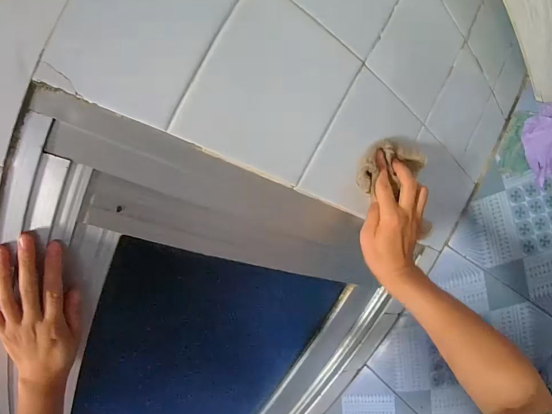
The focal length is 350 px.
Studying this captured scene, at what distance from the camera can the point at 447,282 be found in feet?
2.034

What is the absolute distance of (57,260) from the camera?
26.5 cm

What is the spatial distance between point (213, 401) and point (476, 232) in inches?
23.84

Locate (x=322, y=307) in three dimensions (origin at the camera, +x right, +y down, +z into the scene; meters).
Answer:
(0.077, 0.168, 0.564)

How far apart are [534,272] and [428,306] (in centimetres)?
32.2

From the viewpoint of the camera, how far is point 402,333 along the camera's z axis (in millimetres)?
660

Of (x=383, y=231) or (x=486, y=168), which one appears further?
(x=486, y=168)

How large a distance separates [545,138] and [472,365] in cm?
46.6

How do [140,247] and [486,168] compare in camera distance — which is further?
[486,168]

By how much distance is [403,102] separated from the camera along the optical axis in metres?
0.408

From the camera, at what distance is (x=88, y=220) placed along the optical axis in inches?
11.00

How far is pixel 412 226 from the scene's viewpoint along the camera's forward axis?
0.400 metres

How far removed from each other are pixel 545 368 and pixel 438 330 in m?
0.343

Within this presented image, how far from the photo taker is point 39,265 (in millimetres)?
251

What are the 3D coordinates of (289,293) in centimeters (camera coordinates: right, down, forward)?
(2.2, 14.0, 55.2)

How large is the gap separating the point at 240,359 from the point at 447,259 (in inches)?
17.28

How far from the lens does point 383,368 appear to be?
2.171 ft

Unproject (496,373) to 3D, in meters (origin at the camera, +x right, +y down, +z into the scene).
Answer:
(0.221, 0.168, 0.272)

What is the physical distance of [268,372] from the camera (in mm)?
585

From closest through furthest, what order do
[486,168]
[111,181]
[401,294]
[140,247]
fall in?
[111,181]
[401,294]
[140,247]
[486,168]

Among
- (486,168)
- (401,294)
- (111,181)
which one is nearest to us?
(111,181)

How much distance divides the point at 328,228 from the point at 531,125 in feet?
1.494
